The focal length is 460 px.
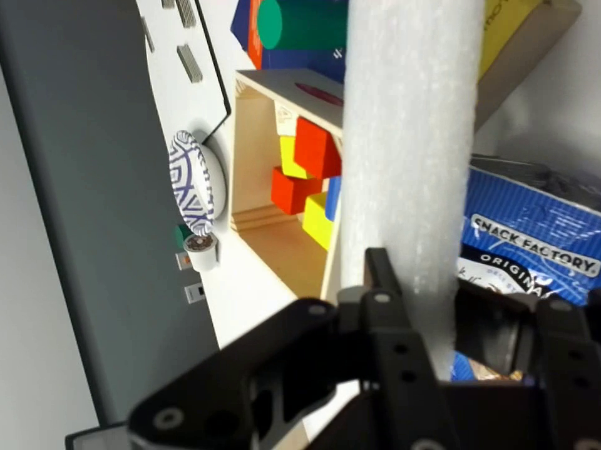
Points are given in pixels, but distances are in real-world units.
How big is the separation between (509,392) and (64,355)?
5.875ft

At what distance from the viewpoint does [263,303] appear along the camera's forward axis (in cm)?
63.4

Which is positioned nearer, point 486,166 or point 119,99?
point 486,166

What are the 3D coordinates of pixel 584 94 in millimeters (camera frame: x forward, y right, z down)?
(234, 146, -67)

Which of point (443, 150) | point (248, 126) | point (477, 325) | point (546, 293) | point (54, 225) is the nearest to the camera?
point (477, 325)

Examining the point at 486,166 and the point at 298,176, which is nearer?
the point at 486,166

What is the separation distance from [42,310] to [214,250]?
3.838 feet

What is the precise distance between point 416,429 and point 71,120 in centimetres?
194.4

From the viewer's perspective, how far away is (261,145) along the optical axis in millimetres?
361

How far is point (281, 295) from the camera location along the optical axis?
580 mm

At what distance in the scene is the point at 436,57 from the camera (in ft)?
0.423

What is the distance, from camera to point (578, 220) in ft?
0.724

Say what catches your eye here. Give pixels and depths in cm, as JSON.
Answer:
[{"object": "packing foam", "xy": [407, 155], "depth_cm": 13.8}]

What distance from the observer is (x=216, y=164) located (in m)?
0.616

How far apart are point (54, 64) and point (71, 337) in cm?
101.7

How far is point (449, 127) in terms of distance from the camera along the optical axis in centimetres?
13.3

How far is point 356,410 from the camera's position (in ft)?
0.290

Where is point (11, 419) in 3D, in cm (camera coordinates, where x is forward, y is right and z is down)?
(150.1, -93.0, 62.7)
